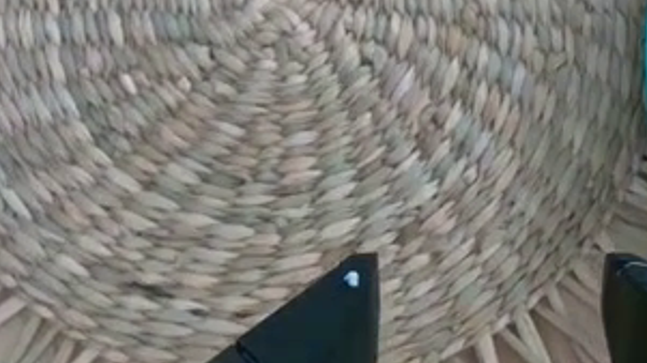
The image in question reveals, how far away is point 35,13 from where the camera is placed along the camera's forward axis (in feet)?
0.800

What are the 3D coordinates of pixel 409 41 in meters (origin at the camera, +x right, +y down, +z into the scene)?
(0.029, -0.046, 0.229)

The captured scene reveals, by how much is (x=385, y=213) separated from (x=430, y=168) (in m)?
0.020

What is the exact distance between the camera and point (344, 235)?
221 millimetres

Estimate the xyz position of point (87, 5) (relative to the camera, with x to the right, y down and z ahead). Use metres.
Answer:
(-0.076, -0.058, 0.242)

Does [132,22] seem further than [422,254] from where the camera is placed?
Yes

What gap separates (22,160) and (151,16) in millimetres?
61

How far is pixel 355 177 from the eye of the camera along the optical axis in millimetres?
223

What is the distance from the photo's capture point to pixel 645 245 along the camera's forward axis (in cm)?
21.0

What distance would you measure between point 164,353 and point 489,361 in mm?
98

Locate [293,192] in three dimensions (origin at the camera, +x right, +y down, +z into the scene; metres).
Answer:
(-0.008, 0.003, 0.225)

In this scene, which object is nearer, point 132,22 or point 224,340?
point 224,340

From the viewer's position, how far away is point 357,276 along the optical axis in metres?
0.097

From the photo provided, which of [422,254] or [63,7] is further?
[63,7]

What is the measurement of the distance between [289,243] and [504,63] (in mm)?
91

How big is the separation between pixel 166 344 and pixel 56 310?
0.035 metres

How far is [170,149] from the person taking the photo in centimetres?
23.1

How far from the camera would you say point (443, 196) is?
220 mm

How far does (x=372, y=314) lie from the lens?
95mm

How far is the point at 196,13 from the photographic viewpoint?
0.780ft
